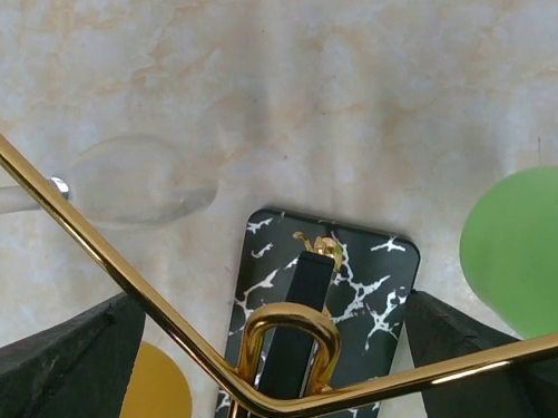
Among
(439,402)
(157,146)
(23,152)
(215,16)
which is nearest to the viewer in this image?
(439,402)

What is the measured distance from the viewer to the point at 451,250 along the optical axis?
0.346 meters

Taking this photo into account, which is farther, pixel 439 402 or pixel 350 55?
pixel 350 55

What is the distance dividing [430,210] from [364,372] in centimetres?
14.4

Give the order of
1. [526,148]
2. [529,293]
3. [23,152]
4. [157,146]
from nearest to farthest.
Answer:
[529,293], [526,148], [157,146], [23,152]

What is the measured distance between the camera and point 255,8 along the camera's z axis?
348 millimetres

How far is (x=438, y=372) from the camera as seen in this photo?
0.099 meters

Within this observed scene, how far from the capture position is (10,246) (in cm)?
42.2

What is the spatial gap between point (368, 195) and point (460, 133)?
84mm

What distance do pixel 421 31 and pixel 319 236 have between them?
17.1 cm

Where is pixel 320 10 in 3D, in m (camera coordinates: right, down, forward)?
(0.031, -0.150, 0.339)

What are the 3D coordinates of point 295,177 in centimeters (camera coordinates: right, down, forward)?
(1.4, -2.5, 36.1)

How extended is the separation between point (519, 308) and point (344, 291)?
17.2 cm

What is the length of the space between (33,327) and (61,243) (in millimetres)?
97

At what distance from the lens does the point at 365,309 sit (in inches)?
13.63

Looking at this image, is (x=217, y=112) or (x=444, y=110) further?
(x=217, y=112)

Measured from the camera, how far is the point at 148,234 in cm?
39.3

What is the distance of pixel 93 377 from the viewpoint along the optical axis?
0.343 feet

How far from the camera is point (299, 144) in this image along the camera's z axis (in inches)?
14.03

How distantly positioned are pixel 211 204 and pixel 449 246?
0.200 metres

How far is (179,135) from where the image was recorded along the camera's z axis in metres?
0.374

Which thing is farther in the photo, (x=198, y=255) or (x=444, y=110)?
(x=198, y=255)

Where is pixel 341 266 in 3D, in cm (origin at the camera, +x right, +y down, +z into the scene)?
(5.0, 4.6, 34.6)
